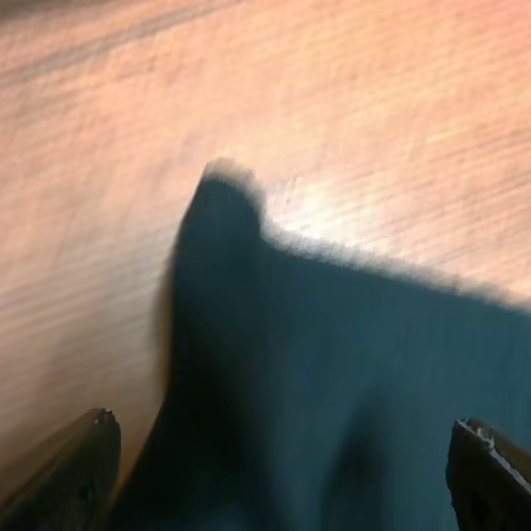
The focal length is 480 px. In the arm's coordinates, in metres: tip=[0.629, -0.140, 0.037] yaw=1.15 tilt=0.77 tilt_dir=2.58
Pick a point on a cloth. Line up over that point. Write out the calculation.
Cloth: pixel (337, 359)
Where the gripper would land: (264, 430)
Gap right in the picture ≈ 0.021 m
Gap up in the picture ≈ 0.019 m
Picture right, in the arm's axes = (cos(yaw), sin(yaw)) = (cos(1.15), sin(1.15)) = (0.408, 0.913)
Picture up, in the arm's axes = (-sin(yaw), cos(yaw)) = (-0.913, 0.408)
Move = gap right * picture right + gap up * picture up = 0.021 * (0.408, 0.913) + 0.019 * (-0.913, 0.408) = (-0.009, 0.027) m
New position = tip + move = (0.629, -0.140) + (-0.009, 0.027) = (0.620, -0.113) m
Length of the move = sqrt((-0.009)^2 + 0.027^2) = 0.028 m
Lined up before moving (within 0.02 m)? 0.028 >= 0.02, so no
